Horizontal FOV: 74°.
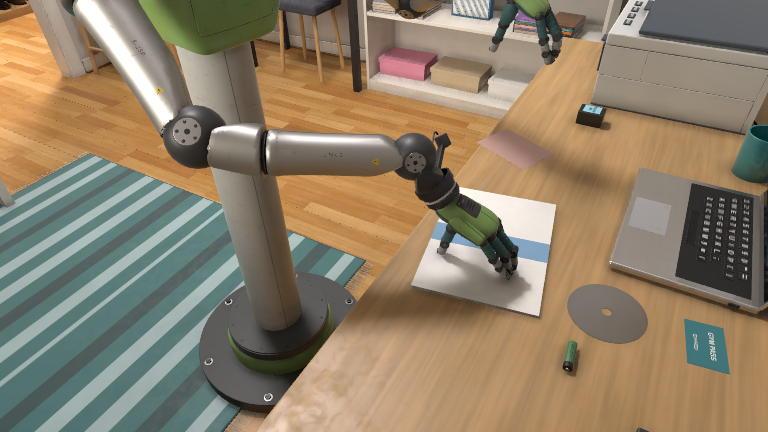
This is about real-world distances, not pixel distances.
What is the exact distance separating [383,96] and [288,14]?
1.11 meters

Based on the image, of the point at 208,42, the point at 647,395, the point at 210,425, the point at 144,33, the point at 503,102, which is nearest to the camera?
the point at 647,395

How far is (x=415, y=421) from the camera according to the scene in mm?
672

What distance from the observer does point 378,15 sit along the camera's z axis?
2850 mm

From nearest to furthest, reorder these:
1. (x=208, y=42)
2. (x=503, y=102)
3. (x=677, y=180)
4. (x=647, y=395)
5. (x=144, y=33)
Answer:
(x=647, y=395)
(x=144, y=33)
(x=208, y=42)
(x=677, y=180)
(x=503, y=102)

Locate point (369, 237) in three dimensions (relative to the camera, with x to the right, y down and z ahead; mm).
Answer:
(-60, 89, 2098)

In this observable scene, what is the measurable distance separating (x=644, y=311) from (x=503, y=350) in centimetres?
24.4

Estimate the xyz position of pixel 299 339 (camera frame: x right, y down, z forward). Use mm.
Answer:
(-256, 374, 1538)

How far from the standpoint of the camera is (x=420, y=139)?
0.76 metres

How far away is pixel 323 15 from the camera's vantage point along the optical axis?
3.47 m

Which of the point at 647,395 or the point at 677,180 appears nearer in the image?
the point at 647,395

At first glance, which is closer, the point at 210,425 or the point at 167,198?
the point at 210,425

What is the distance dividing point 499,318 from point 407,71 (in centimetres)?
251.6

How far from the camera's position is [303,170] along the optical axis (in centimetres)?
75.8

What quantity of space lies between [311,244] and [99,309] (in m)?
0.80

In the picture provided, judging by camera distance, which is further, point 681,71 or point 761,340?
point 681,71

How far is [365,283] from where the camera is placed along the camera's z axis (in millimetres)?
1899

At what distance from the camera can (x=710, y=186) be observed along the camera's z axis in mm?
1026

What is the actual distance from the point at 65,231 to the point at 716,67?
238.3 cm

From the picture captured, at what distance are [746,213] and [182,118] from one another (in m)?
1.01

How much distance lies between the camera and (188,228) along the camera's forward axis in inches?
85.20

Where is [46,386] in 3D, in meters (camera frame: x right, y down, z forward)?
(-1.056, 0.533, 1.588)

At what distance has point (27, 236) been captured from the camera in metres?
2.15
